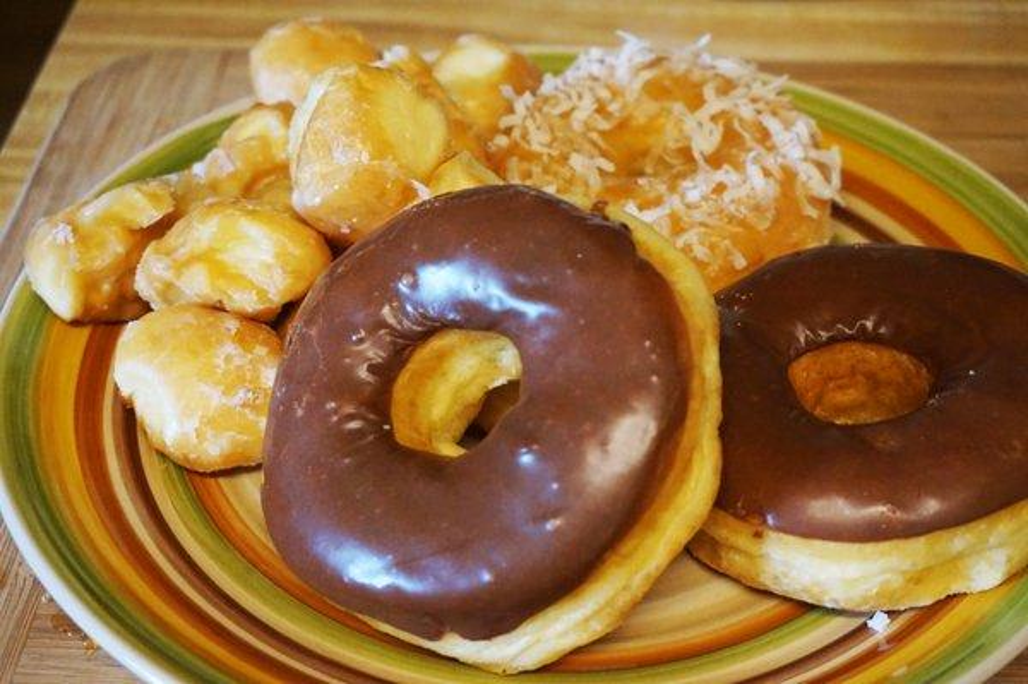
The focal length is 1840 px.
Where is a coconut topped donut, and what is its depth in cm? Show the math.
Location: (679, 151)
Edges: (511, 96), (830, 199)
Size in the image = sqrt((830 - 511)^2 + (199 - 96)^2) = 335 px
Actual size ≈ 8.5 cm
Depth = focal length * actual size / size in the image = 1840 * 8.5 / 335 = 46.7 cm
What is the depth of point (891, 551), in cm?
35.9
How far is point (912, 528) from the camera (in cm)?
35.7
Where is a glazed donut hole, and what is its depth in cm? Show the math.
Location: (233, 259)
Edges: (137, 270), (329, 252)
Size in the image = sqrt((329 - 137)^2 + (270 - 252)^2) = 193 px
Actual size ≈ 4.3 cm
Depth = focal length * actual size / size in the image = 1840 * 4.3 / 193 = 41.0 cm
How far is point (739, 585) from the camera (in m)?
0.39
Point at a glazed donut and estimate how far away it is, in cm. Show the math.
Location: (537, 467)
Edges: (369, 618), (639, 227)
Size in the image = sqrt((639 - 369)^2 + (618 - 227)^2) = 475 px
Actual size ≈ 9.1 cm
Depth = focal length * actual size / size in the image = 1840 * 9.1 / 475 = 35.3 cm
